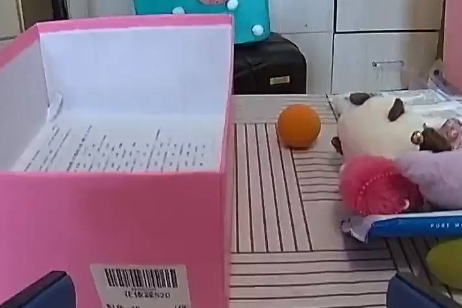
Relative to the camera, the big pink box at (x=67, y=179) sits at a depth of 20.9 cm.
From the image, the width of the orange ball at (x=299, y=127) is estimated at 4.2 cm.
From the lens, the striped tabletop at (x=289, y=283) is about 30.2 cm away.
